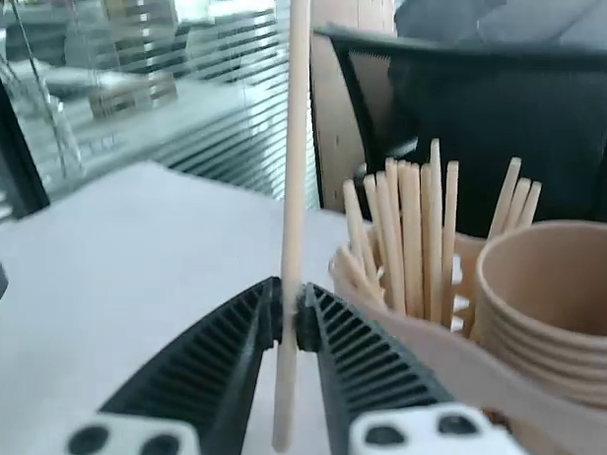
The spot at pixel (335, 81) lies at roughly 921mm from the camera.
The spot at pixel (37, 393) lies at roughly 383mm from the camera.
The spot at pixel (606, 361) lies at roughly 155mm from the camera.
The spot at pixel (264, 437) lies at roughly 327mm from the camera.
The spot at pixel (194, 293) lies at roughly 482mm from the camera.
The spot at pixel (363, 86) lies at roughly 749mm from the camera.
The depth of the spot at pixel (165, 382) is 90mm.
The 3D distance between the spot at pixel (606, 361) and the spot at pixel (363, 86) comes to 658mm.
